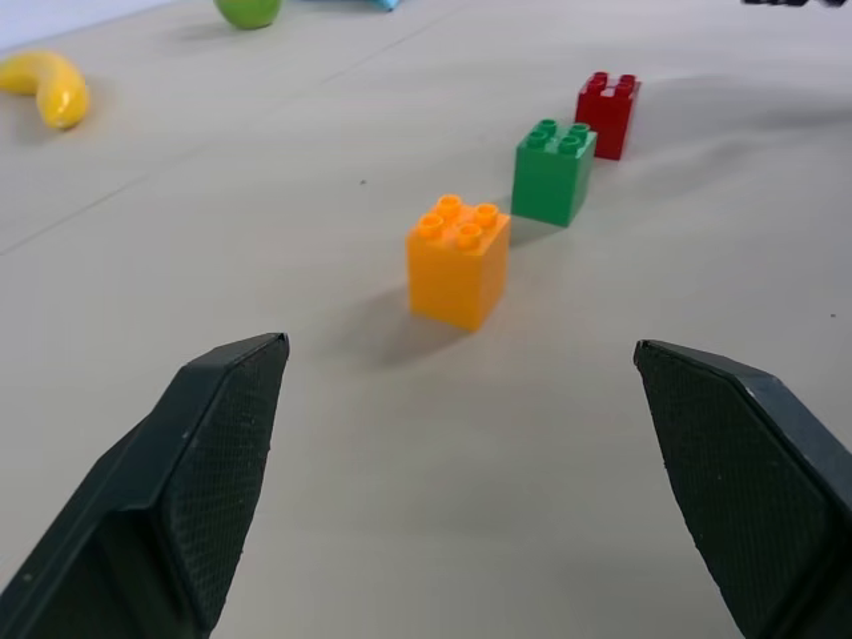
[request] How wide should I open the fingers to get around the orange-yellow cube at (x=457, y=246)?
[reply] That'd be about 4.0 cm.
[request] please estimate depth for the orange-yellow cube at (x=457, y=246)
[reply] About 18.8 cm.
